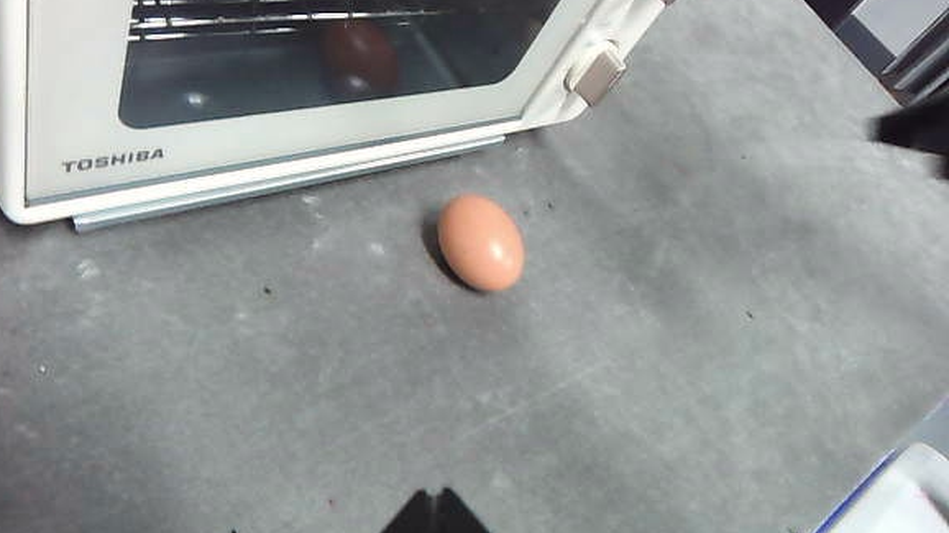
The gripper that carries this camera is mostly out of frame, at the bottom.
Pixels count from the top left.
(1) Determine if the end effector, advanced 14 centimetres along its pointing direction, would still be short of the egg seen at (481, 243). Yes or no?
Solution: Yes
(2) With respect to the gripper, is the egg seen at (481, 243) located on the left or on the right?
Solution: Right
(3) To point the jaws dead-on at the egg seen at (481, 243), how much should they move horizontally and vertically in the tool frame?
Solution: Right by 2.4 centimetres, down by 2.7 centimetres
